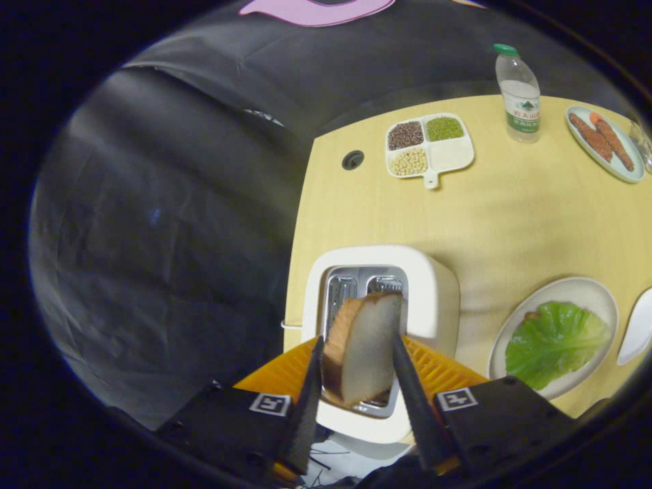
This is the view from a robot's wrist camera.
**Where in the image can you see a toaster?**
432,292

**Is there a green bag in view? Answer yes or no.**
No.

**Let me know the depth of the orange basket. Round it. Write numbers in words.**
Orange basket not visible.

